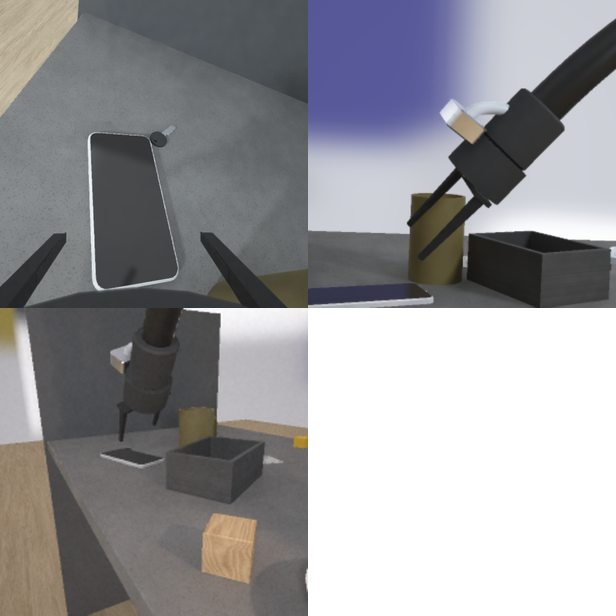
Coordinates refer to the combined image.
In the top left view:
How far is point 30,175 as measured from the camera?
0.628 feet

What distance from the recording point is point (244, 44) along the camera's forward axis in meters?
0.410

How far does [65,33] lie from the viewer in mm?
1517

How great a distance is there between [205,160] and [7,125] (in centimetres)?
23.2

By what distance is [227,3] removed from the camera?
36.2 cm

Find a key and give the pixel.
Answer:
(161, 137)

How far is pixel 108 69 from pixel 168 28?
161mm

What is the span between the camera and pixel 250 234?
246 millimetres

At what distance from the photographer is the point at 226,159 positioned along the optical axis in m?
0.300

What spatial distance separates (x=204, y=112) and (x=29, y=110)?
0.245m

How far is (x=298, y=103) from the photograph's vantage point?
480 mm

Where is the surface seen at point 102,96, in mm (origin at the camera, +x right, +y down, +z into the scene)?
(-69, -77, 283)

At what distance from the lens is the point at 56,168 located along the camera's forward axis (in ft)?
0.672

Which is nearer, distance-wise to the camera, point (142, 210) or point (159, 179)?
point (142, 210)

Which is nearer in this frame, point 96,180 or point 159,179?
point 96,180

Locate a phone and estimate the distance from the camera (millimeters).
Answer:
[127,214], 197 millimeters

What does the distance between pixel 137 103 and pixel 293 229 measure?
25.2 cm

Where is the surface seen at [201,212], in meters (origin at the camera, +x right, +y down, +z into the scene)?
(0.051, 0.064, 0.238)
